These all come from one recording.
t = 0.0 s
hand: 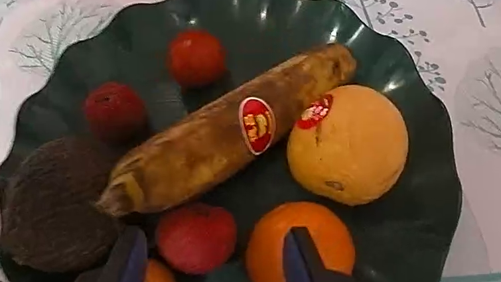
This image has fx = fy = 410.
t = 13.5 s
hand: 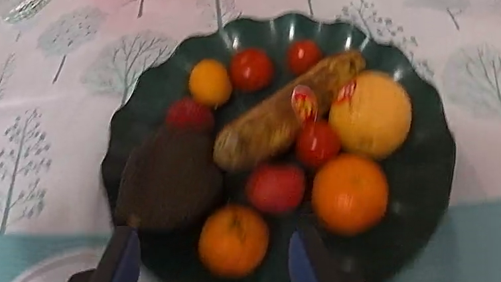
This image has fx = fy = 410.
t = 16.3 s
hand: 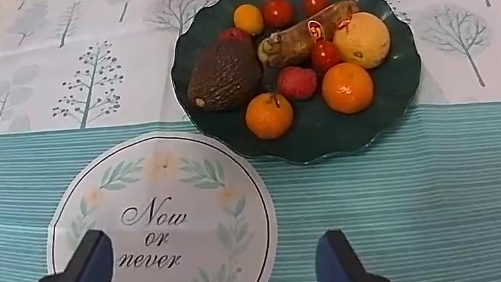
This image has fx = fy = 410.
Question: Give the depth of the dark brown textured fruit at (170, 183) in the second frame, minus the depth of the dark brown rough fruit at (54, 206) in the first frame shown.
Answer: 7 cm

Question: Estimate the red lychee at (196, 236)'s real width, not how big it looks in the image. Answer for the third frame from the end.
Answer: approximately 3 cm

